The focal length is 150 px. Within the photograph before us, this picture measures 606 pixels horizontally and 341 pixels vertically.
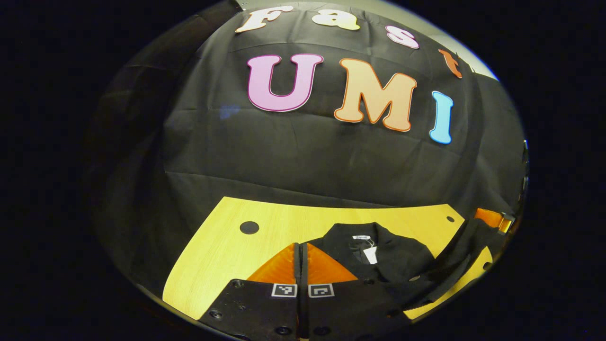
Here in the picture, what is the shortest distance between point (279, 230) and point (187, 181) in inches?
23.00

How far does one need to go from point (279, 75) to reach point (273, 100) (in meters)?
0.122

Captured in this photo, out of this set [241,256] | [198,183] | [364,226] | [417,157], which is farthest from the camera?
[198,183]

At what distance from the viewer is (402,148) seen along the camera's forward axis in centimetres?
51.6

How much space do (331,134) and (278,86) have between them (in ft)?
0.946

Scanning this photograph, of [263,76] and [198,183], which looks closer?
[263,76]

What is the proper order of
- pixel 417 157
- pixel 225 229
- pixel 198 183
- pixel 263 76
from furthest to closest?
pixel 198 183 → pixel 417 157 → pixel 263 76 → pixel 225 229

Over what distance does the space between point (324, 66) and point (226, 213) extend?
2.152 feet

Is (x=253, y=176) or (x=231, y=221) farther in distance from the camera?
(x=253, y=176)

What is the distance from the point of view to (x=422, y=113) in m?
0.445

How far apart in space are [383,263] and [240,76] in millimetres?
831

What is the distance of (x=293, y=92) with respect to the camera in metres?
0.470

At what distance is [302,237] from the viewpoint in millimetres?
350

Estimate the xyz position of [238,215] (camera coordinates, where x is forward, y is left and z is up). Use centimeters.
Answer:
(38.8, 18.5, -14.0)

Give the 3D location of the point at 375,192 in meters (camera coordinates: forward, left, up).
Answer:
(0.600, -0.317, -0.098)

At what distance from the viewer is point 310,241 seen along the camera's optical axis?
32.9 cm

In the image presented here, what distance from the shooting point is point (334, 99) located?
468mm

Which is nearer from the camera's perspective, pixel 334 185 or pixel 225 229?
pixel 225 229

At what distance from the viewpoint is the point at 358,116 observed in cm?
48.6

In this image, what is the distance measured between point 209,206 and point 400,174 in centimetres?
95.0

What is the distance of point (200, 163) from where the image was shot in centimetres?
57.9

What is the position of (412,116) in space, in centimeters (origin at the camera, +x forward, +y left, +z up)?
(45.8, -45.6, 26.5)

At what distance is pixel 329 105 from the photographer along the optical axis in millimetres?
479
